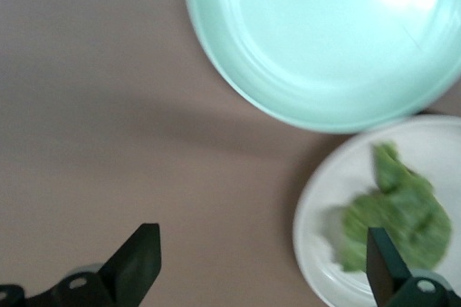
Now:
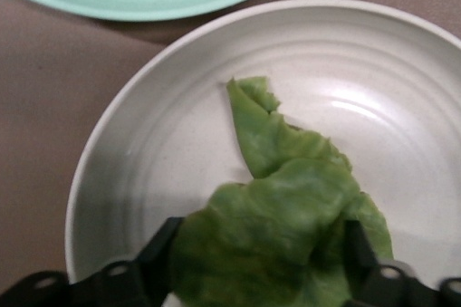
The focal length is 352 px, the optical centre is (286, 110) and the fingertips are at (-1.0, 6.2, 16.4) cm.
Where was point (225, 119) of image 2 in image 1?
[369, 160]
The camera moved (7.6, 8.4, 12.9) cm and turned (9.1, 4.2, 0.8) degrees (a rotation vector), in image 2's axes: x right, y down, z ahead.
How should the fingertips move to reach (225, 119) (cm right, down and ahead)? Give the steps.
Match in image 1: (369, 160)
Lens distortion: small
Corrected for the turn = (369, 160) rotated by (-9.1, -4.2, -0.8) degrees = (346, 217)
Parallax in x = 346 - 225 = 121 px
Pixels from centre = 346 - 286 = 60 px
Depth = (focal length * move right - pixels from centre * move ahead) / parallax = (352 * 7.6 - 60 * 12.9) / 121 = (2675.2 - 774) / 121 = 1901.2 / 121 = 15.7 cm
Right of the camera = (x - centre x) * depth / focal length = (225 - 286) * 15.7 / 352 = -2.7 cm
Down from the camera = (y - centre y) * depth / focal length = (119 - 110) * 15.7 / 352 = 0.4 cm
Offset = (right, down, depth) - fingertips = (-2.7, 0.4, 15.7) - (-1.0, 6.2, 16.4) = (-1.7, -5.8, -0.7) cm
Between the fingers? no
